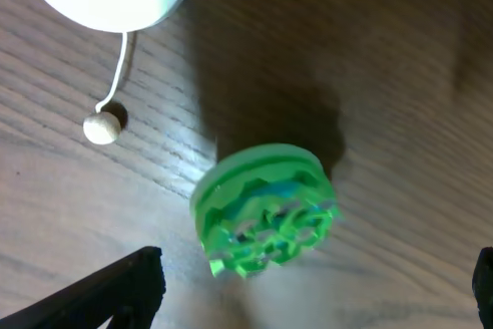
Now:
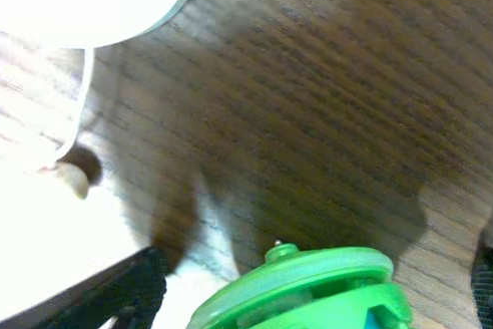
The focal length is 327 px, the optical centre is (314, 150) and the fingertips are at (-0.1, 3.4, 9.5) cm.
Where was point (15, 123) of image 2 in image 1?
[71, 88]
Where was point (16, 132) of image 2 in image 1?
[72, 95]
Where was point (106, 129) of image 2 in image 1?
[132, 89]
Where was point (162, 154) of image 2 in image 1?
[170, 105]
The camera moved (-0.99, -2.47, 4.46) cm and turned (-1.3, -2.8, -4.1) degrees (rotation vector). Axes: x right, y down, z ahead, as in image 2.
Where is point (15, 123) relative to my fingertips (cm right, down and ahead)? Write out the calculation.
Match in image 1: (71, 88)
Lens distortion: small
Without the rotation = (71, 88) rotated by (1.3, 2.8, 4.1) degrees = (99, 66)
Disparity in x = 99 - 15 = 84 px
Pixels from centre = 99 - 314 = -215 px
Depth = (focal length * move right - pixels from centre * move ahead) / disparity = (327 * (-0.99) - (-215) * 4.46) / 84 = (-323.73 - (-958.9)) / 84 = 635.17 / 84 = 7.6 cm
Right of the camera = (x - centre x) * depth / focal length = (15 - 314) * 7.6 / 327 = -6.9 cm
Down from the camera = (y - centre y) * depth / focal length = (123 - 150) * 7.6 / 327 = -0.6 cm
From the fingertips = (right, down, depth) - fingertips = (-6.9, -0.6, 7.6) - (-0.1, 3.4, 9.5) = (-6.8, -4.0, -1.9) cm
Is that point where the fingertips would close? no
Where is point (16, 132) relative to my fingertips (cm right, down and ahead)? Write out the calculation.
Match in image 1: (72, 95)
Lens distortion: small
Without the rotation = (72, 95) rotated by (1.3, 2.8, 4.1) degrees = (99, 73)
Disparity in x = 99 - 16 = 83 px
Pixels from centre = 99 - 314 = -215 px
Depth = (focal length * move right - pixels from centre * move ahead) / disparity = (327 * (-0.99) - (-215) * 4.46) / 83 = (-323.73 - (-958.9)) / 83 = 635.17 / 83 = 7.7 cm
Right of the camera = (x - centre x) * depth / focal length = (16 - 314) * 7.7 / 327 = -7.0 cm
Down from the camera = (y - centre y) * depth / focal length = (132 - 150) * 7.7 / 327 = -0.4 cm
From the fingertips = (right, down, depth) - fingertips = (-7.0, -0.4, 7.7) - (-0.1, 3.4, 9.5) = (-6.9, -3.8, -1.8) cm
Is that point where the fingertips would close? no
